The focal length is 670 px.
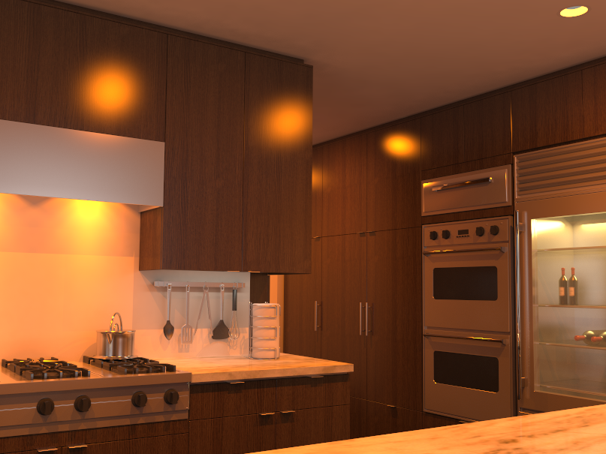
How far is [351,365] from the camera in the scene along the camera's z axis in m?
3.33

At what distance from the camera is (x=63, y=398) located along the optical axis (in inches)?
99.7

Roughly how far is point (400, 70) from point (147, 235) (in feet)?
5.91

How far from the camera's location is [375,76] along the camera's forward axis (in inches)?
162

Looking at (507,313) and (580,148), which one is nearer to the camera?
(580,148)

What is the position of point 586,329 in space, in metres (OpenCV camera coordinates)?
(1.55, 0.56, 3.71)

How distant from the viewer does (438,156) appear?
471 cm

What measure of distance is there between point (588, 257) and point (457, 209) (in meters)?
0.99

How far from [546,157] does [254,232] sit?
1822 mm

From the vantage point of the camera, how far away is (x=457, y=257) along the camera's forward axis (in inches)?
177

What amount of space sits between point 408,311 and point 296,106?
189 centimetres

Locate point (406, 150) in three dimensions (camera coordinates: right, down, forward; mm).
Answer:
(764, -565, 4969)

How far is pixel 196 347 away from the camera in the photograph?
3584 millimetres

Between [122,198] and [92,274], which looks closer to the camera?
[122,198]

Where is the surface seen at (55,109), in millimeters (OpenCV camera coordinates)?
(-1110, -528, 2949)

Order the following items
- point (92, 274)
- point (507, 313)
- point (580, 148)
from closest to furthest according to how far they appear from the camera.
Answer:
point (92, 274)
point (580, 148)
point (507, 313)

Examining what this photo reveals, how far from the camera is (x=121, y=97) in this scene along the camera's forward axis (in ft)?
10.3

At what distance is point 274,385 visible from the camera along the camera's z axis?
3.10m

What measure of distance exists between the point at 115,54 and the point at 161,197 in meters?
0.71

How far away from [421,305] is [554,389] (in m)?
1.14

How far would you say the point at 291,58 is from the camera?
3.76m

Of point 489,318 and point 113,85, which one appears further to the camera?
point 489,318

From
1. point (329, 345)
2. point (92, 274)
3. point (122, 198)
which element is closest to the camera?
point (122, 198)
